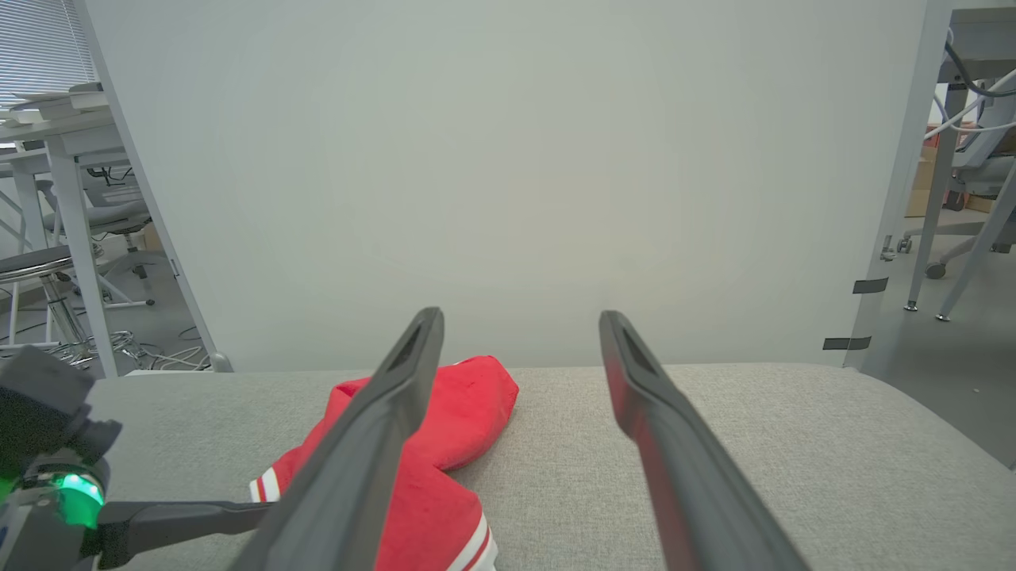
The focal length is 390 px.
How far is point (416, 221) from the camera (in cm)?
61.9
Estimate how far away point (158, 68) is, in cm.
59.6
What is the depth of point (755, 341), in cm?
59.5
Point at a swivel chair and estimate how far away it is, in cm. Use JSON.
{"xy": [119, 214], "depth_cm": 203.0}
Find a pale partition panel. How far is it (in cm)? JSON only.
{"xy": [508, 183], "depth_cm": 57.0}
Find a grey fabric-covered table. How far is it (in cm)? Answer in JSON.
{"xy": [755, 411], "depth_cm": 34.8}
